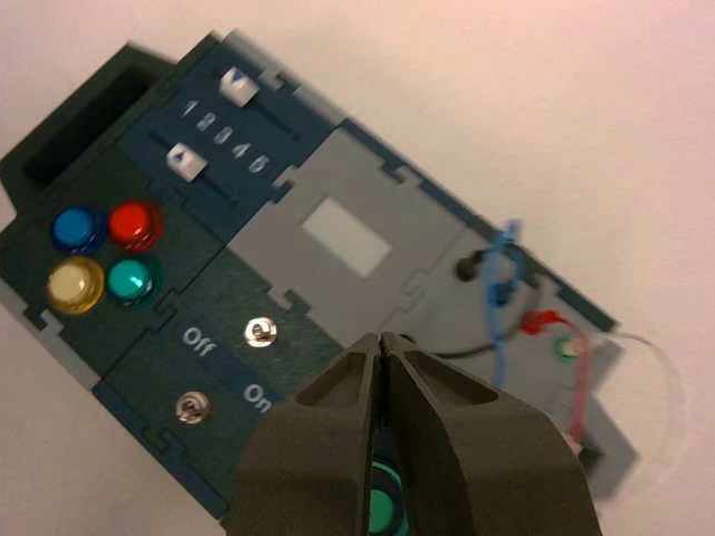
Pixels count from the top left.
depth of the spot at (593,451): 25.8 cm.
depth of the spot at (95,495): 31.5 cm.
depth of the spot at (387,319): 26.5 cm.
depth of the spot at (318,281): 27.1 cm.
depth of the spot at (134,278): 26.2 cm.
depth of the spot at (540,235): 34.7 cm.
